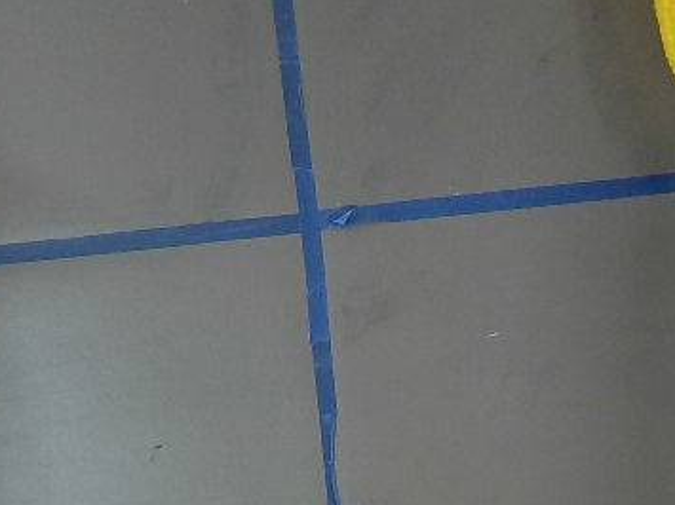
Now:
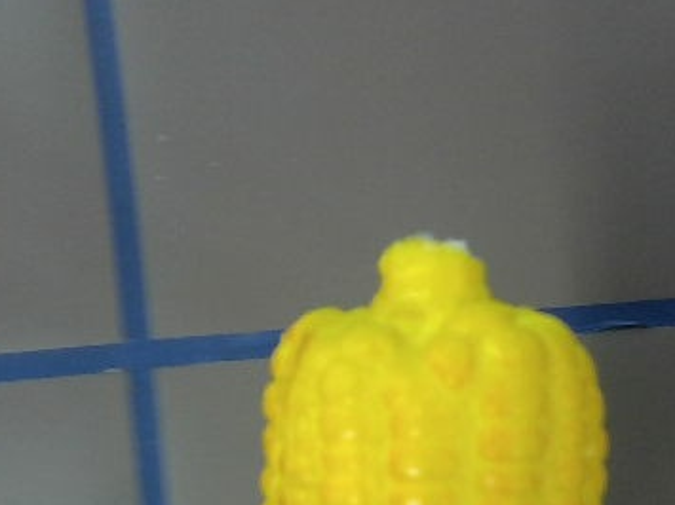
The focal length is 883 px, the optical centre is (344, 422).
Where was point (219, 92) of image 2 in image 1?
out of view
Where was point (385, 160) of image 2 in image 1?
out of view
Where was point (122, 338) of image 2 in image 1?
out of view
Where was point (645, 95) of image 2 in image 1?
out of view
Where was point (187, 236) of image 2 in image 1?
out of view
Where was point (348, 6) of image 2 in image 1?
out of view
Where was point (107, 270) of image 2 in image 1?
out of view
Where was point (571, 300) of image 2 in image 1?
out of view
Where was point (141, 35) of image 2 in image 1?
out of view
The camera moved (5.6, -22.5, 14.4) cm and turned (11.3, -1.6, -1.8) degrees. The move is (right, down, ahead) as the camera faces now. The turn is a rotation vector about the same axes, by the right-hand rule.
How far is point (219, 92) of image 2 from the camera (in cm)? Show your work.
Same point in image 1: out of view, so can't triangulate
Depth by eye ≈ 29.8 cm
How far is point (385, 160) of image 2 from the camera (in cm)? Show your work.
Same point in image 1: out of view, so can't triangulate
Depth by eye ≈ 30.0 cm
